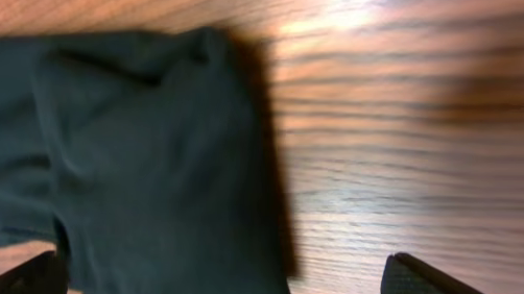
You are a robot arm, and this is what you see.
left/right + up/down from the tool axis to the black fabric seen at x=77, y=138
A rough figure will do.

0.08 meters to the left and 0.00 meters up

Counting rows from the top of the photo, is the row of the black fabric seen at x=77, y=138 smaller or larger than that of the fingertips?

smaller

